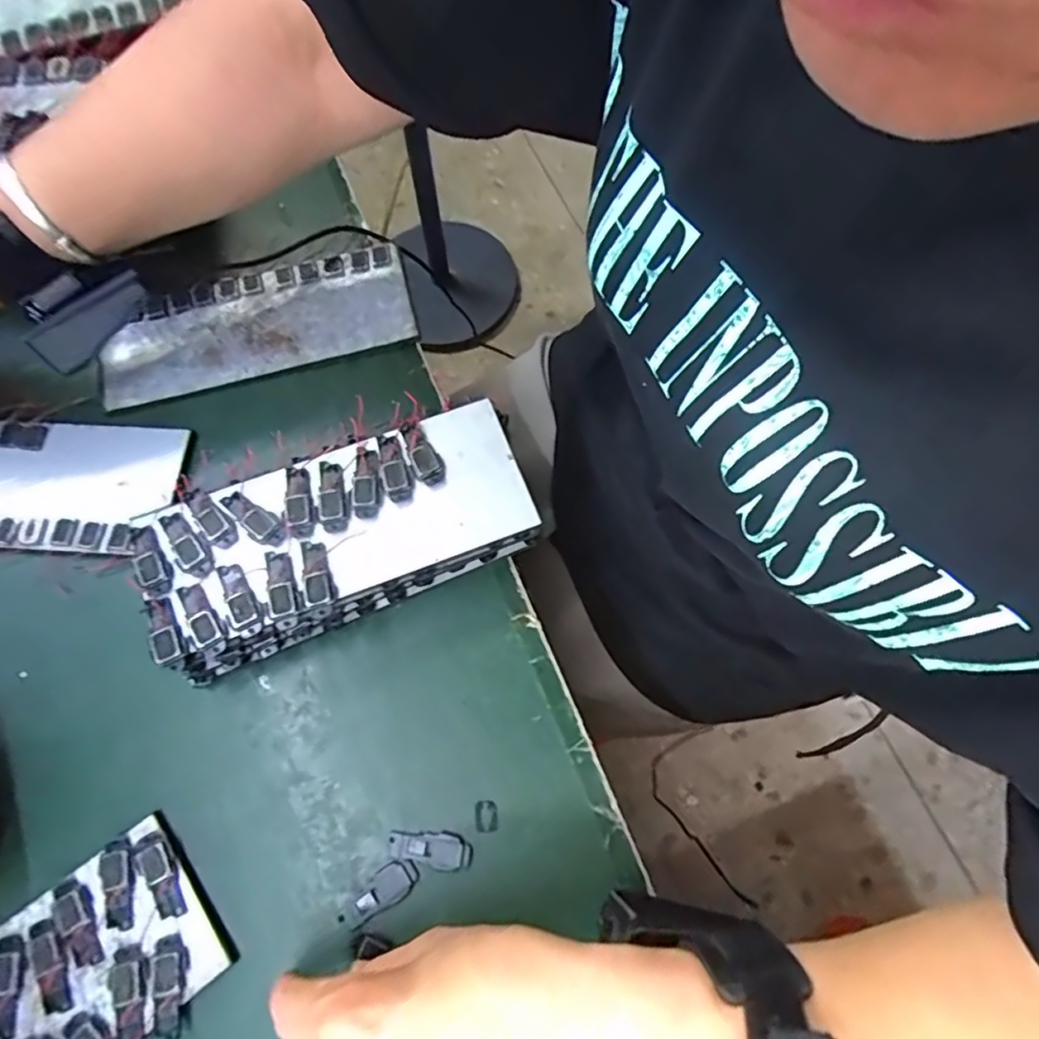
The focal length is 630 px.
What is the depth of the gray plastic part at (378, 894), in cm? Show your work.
Endpoints: (413, 863), (347, 928)
Actual span ≈ 4.4 cm
Apparent span = √((413 - 347)² + (928 - 863)²) = 93 px
Distance = focal length · actual span / apparent span = 630 · 4.4 / 93 = 29.8 cm
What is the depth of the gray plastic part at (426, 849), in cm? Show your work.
Endpoints: (390, 851), (472, 851)
Actual span ≈ 4.0 cm
Apparent span = 472 - 390 = 82 px
Distance = focal length · actual span / apparent span = 630 · 4.0 / 82 = 30.7 cm
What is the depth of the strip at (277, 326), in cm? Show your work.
Endpoints: (98, 363), (406, 286)
Actual span ≈ 20.9 cm
Apparent span = √((406 - 98)² + (363 - 286)²) = 317 px
Distance = focal length · actual span / apparent span = 630 · 20.9 / 317 = 41.5 cm
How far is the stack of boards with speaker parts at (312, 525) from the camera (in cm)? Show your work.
Endpoints: (145, 614), (514, 456)
Actual span ≈ 21.8 cm
Apparent span = √((514 - 145)² + (614 - 456)²) = 401 px
Distance = focal length · actual span / apparent span = 630 · 21.8 / 401 = 34.2 cm
